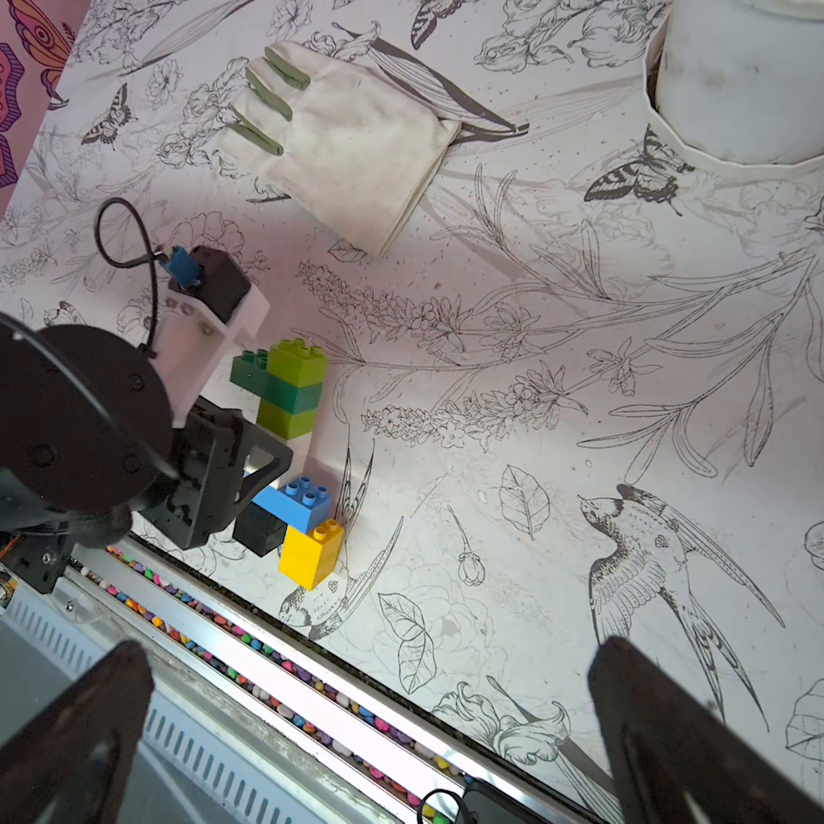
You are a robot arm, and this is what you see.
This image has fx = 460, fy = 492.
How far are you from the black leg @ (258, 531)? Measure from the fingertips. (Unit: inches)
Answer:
11.5 inches
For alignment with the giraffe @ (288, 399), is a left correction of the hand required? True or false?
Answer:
True
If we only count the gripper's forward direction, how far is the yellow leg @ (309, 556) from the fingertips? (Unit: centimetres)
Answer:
20.2 centimetres
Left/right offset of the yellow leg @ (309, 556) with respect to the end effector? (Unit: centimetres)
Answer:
4.7 centimetres left
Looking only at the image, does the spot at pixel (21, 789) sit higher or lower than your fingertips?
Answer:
Lower
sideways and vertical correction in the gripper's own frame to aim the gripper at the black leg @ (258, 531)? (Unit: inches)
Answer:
3.6 inches left and 6.4 inches down
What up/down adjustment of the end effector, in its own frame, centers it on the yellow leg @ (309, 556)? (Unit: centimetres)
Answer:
16.4 centimetres down
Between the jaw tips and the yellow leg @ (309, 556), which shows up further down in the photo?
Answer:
The jaw tips
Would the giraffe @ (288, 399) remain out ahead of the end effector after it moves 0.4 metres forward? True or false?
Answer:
False
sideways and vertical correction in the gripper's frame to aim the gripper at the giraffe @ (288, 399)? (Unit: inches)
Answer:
2.5 inches left and 2.6 inches down
